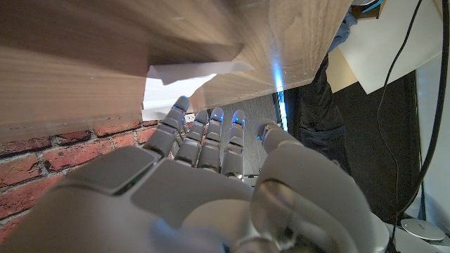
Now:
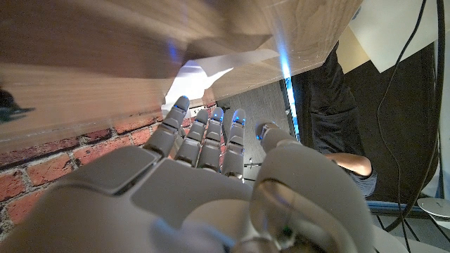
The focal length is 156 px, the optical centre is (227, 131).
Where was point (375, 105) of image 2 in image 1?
[362, 125]
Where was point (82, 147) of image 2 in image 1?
[54, 149]
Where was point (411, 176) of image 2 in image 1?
[395, 196]
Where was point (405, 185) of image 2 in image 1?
[389, 204]
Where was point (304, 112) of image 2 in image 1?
[295, 126]
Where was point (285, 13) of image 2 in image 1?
[256, 21]
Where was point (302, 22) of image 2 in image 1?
[279, 34]
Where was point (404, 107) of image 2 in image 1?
[389, 128]
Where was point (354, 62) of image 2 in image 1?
[343, 82]
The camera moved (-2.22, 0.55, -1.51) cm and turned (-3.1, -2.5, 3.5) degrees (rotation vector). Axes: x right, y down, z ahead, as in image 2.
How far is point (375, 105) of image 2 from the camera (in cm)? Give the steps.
Same point in image 1: (362, 125)
Lens distortion: small
With the camera's turn undone = (362, 125) rotated by (3.1, 2.5, -3.5) degrees = (374, 107)
Parallax in y = 107 - 105 = 2 px, too small to triangulate
Depth ~ 156.0 cm
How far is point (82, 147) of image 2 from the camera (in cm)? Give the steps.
Same point in image 1: (54, 149)
Lens distortion: small
With the camera's turn undone = (54, 149) rotated by (3.1, 2.5, -3.5) degrees = (71, 150)
Parallax in x = 71 - 82 = -11 px
Pixels from centre = 71 - 227 = -156 px
Depth = (focal length * move right - pixels from centre * move ahead) / parallax = (156 * (-2.22) - (-156) * (-1.51)) / (-11) = (-346.32 - 235.56) / (-11) = -581.88 / (-11) = 52.9 cm
